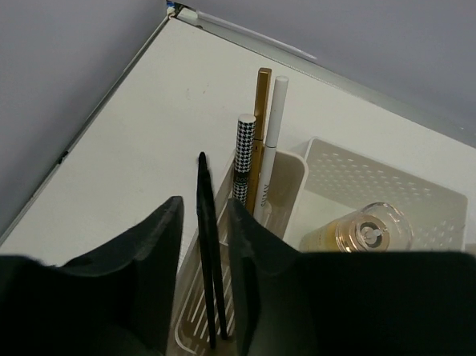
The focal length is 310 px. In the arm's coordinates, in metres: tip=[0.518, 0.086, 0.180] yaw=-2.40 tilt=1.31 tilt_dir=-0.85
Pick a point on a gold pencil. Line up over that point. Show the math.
Gold pencil: pixel (261, 107)
Going straight down, the gripper lands at: (197, 256)
Offset right in the picture ≈ 0.028 m
Offset up in the picture ≈ 0.051 m
Picture right, in the arm's axes = (cos(yaw), sin(yaw)) = (cos(-2.40), sin(-2.40)) = (-0.737, -0.675)
Picture up, in the arm's axes = (-sin(yaw), cos(yaw)) = (0.675, -0.737)
Move = offset right * picture right + offset up * picture up = 0.028 * (-0.737, -0.675) + 0.051 * (0.675, -0.737) = (0.014, -0.056) m
Goal = tip + move = (0.518, 0.086) + (0.014, -0.056) = (0.532, 0.030) m
Length of the move = sqrt(0.014^2 + (-0.056)^2) = 0.058 m
Lined up before the move (within 0.02 m)? 0.058 >= 0.02, so no
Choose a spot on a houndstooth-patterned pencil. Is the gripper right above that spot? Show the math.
Houndstooth-patterned pencil: pixel (245, 156)
Going straight down, the gripper lands at: (197, 256)
Offset right in the picture ≈ 0.023 m
Offset up in the picture ≈ 0.034 m
Picture right, in the arm's axes = (cos(yaw), sin(yaw)) = (cos(-2.40), sin(-2.40)) = (-0.737, -0.675)
Picture up, in the arm's axes = (-sin(yaw), cos(yaw)) = (0.675, -0.737)
Move = offset right * picture right + offset up * picture up = 0.023 * (-0.737, -0.675) + 0.034 * (0.675, -0.737) = (0.006, -0.041) m
Goal = tip + move = (0.518, 0.086) + (0.006, -0.041) = (0.524, 0.045) m
Length of the move = sqrt(0.006^2 + (-0.041)^2) = 0.041 m
Lined up (within 0.02 m)? 0.041 >= 0.02, so no
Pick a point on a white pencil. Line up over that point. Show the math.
White pencil: pixel (277, 125)
Going straight down, the gripper lands at: (197, 256)
Offset right in the picture ≈ 0.038 m
Offset up in the picture ≈ 0.046 m
Picture right, in the arm's axes = (cos(yaw), sin(yaw)) = (cos(-2.40), sin(-2.40)) = (-0.737, -0.675)
Picture up, in the arm's axes = (-sin(yaw), cos(yaw)) = (0.675, -0.737)
Move = offset right * picture right + offset up * picture up = 0.038 * (-0.737, -0.675) + 0.046 * (0.675, -0.737) = (0.003, -0.060) m
Goal = tip + move = (0.518, 0.086) + (0.003, -0.060) = (0.521, 0.026) m
Length of the move = sqrt(0.003^2 + (-0.060)^2) = 0.060 m
Lined up before the move (within 0.02 m)? 0.060 >= 0.02, so no
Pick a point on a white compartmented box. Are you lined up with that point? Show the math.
White compartmented box: pixel (380, 181)
Going straight down, the gripper lands at: (197, 256)
Offset right in the picture ≈ 0.142 m
Offset up in the picture ≈ 0.049 m
Picture right, in the arm's axes = (cos(yaw), sin(yaw)) = (cos(-2.40), sin(-2.40)) = (-0.737, -0.675)
Picture up, in the arm's axes = (-sin(yaw), cos(yaw)) = (0.675, -0.737)
Move = offset right * picture right + offset up * picture up = 0.142 * (-0.737, -0.675) + 0.049 * (0.675, -0.737) = (-0.072, -0.132) m
Goal = tip + move = (0.518, 0.086) + (-0.072, -0.132) = (0.446, -0.046) m
Length of the move = sqrt((-0.072)^2 + (-0.132)^2) = 0.150 m
Lined up (within 0.02 m)? 0.150 >= 0.02, so no
